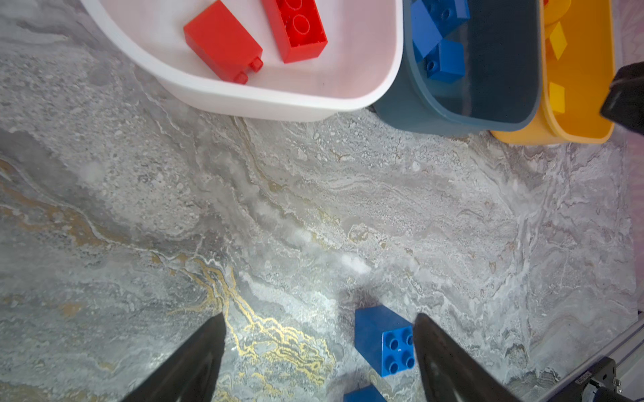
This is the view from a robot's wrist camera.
Suppose the planner mirrors the frame horizontally. Which side, right or left, holds the blue brick at pixel (426, 35)?
Left
Which of the gripper's sides, left or right, faces the blue lego at pixel (383, 344) from the wrist camera's view?
Right
